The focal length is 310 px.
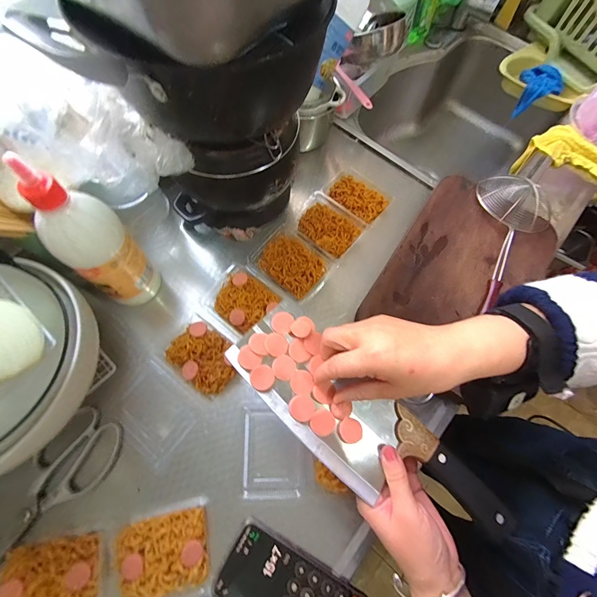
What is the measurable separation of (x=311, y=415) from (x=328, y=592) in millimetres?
225

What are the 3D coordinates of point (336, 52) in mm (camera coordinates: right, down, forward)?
(60, -388, 482)

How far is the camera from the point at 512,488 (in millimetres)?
393

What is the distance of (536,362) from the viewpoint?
24.3cm

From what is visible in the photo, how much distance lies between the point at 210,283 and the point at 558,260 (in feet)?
3.894

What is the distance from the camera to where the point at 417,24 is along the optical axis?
712 mm

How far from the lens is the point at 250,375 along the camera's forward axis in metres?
0.278

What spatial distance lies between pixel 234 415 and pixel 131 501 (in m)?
0.146

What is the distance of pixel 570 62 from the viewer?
714mm

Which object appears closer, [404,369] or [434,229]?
[404,369]

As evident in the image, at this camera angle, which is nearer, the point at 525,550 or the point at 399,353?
the point at 399,353

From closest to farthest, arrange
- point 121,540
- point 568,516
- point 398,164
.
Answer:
point 568,516 → point 121,540 → point 398,164

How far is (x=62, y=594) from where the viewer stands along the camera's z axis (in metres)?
0.314

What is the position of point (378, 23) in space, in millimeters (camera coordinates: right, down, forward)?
(148, -507, 564)

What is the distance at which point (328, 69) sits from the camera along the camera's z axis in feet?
1.626

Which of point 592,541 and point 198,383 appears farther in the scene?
point 198,383

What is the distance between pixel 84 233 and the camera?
313 millimetres

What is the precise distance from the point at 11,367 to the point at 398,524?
13.75 inches

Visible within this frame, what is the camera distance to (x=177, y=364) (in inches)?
16.36

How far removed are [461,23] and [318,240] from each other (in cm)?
75.9

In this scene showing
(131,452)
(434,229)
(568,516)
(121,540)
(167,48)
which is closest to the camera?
(167,48)

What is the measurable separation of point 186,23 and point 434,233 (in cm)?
42.4

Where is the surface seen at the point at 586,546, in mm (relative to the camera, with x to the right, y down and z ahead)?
(230, 198, 244)
